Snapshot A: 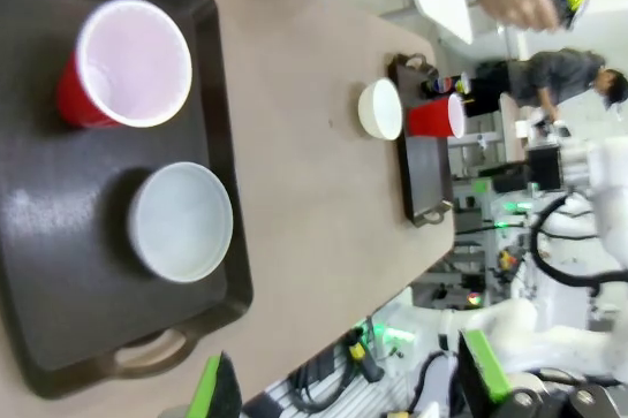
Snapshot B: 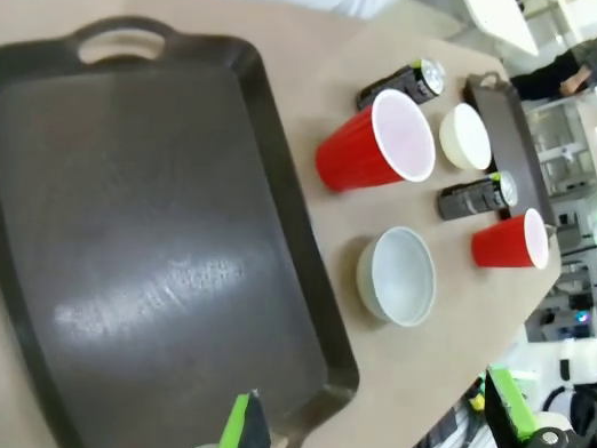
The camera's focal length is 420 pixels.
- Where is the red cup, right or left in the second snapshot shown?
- right
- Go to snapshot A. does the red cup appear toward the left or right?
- right
